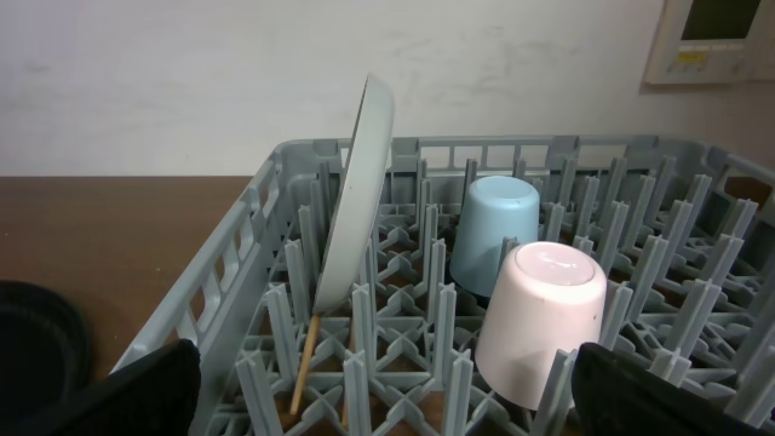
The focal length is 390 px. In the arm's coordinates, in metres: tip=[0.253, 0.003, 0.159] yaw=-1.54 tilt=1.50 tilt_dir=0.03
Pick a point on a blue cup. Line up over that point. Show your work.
Blue cup: pixel (501, 206)
Where the gripper would land: below the image
Offset right in the image ≈ 0.087 m
Offset up in the image ≈ 0.199 m
Image right, in the arm's axes = (cos(yaw), sin(yaw)) = (cos(-1.54), sin(-1.54)) = (0.031, -1.000)
Image up, in the arm's axes = (-sin(yaw), cos(yaw)) = (1.000, 0.031)
Move = offset right * image right + offset up * image up = 0.087 * (0.031, -1.000) + 0.199 * (1.000, 0.031) = (0.202, -0.081) m
Target = tip + move = (0.253, 0.003) + (0.202, -0.081) = (0.455, -0.078) m
Length of the move = sqrt(0.202^2 + (-0.081)^2) = 0.218 m
Lined up before the move (within 0.02 m)? 0.218 >= 0.02, so no
